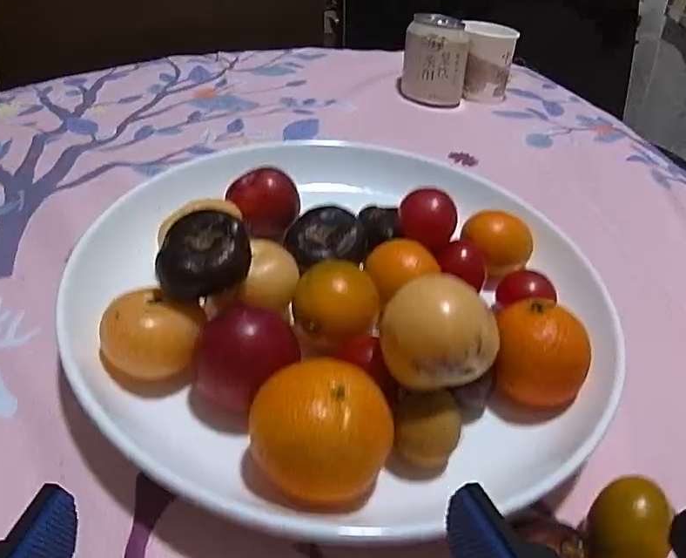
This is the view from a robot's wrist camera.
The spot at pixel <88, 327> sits 0.20 metres from the camera.
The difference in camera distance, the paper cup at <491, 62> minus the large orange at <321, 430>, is 0.38 metres.
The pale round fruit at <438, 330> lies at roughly 0.17 metres from the camera.
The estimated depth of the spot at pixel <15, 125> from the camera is 0.44 metres.
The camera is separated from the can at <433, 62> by 0.51 metres.
